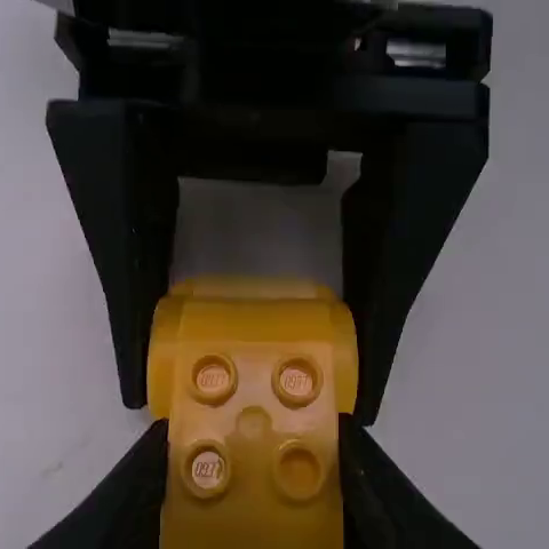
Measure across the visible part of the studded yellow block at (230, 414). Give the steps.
Physical size ~ 3.8 cm
Opposite edges: (153, 414), (336, 414)
Apparent size = 336 - 153 = 183 px
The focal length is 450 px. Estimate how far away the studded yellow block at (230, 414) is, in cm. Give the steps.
Distance = focal length * physical size / apparent size = 450 * 3.8 / 183 = 9.3 cm
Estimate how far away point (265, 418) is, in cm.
8.3
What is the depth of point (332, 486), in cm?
7.8
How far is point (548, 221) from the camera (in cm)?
17.4
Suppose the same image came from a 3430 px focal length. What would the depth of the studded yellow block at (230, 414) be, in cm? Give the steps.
Distance = focal length * physical size / apparent size = 3430 * 3.8 / 183 = 71.2 cm
